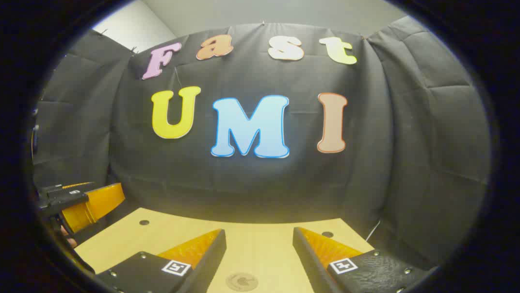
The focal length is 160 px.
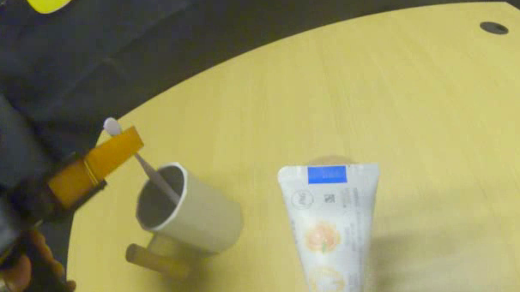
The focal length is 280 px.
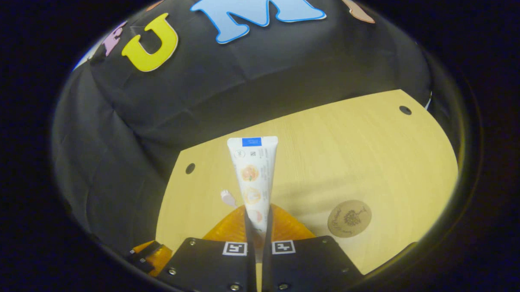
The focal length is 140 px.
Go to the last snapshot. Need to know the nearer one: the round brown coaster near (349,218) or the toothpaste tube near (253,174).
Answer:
The toothpaste tube.
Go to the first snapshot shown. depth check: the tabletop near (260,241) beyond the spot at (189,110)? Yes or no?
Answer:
No.
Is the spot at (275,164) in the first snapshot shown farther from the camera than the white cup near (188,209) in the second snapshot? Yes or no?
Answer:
Yes.
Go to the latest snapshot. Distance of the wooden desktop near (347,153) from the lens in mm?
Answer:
305 mm.
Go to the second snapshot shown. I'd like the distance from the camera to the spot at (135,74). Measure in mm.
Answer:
657 mm.
